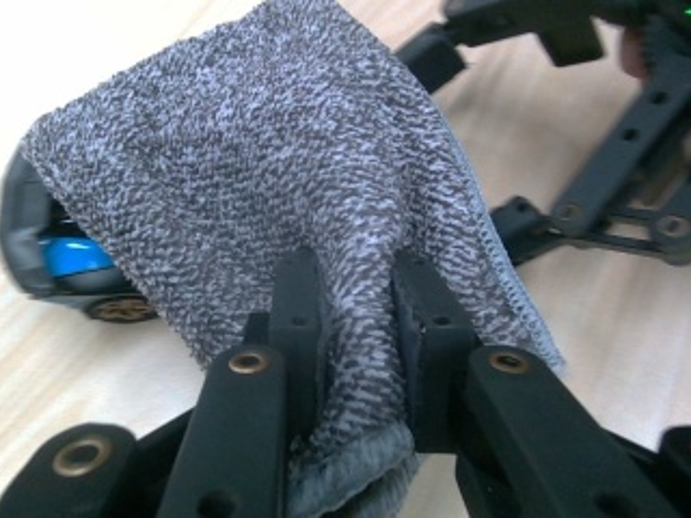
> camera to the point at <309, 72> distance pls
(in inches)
4.9 inches
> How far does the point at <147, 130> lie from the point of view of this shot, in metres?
0.118 metres
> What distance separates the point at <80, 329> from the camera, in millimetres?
149 millimetres
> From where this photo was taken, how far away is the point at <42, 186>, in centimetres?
13.6 centimetres
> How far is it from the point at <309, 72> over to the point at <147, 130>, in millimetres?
45 millimetres
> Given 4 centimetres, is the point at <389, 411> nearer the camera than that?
no
